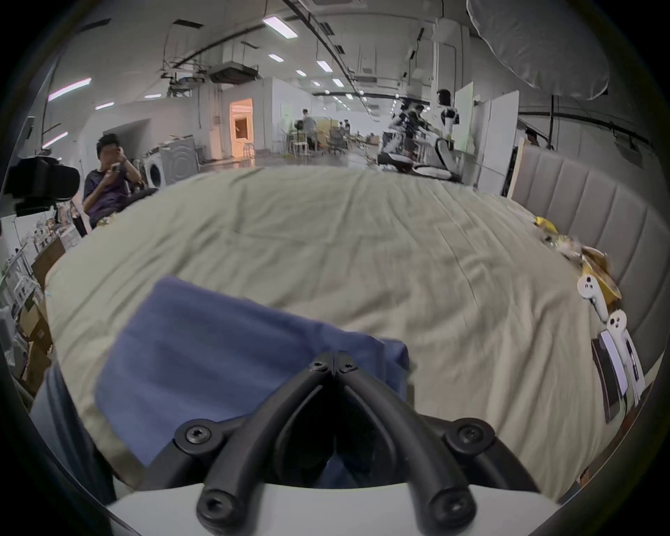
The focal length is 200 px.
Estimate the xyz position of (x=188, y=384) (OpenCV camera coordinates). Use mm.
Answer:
(-120, 95, 114)

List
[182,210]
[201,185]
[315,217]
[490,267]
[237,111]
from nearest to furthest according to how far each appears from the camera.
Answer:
1. [490,267]
2. [315,217]
3. [182,210]
4. [201,185]
5. [237,111]

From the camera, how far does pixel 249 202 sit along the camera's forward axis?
17.14 inches

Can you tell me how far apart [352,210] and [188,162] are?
2.745 meters

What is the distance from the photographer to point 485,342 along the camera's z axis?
160 millimetres

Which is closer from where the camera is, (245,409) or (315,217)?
(245,409)

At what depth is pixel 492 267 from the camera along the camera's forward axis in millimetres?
267

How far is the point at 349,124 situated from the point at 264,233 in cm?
695.8

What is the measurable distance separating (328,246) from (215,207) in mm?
337

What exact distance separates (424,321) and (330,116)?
292.39 inches

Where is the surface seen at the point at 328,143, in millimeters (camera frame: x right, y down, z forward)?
(-217, -3995, 5530)

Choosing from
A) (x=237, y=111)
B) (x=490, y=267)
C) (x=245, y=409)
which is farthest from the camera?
(x=237, y=111)

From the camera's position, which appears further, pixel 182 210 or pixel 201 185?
pixel 201 185

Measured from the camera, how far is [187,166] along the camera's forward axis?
74.10 inches

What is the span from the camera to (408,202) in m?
0.481

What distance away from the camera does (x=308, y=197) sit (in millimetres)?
470

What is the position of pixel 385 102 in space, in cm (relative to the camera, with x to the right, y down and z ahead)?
(166.0, -547.0, 487.7)

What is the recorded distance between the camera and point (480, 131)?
7.418 ft

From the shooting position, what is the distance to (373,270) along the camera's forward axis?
24.8 centimetres

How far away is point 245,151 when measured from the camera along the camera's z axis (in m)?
5.391

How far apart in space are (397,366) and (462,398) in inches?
2.63

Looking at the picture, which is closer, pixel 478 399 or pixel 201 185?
pixel 478 399

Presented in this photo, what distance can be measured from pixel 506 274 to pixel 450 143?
9.312 feet
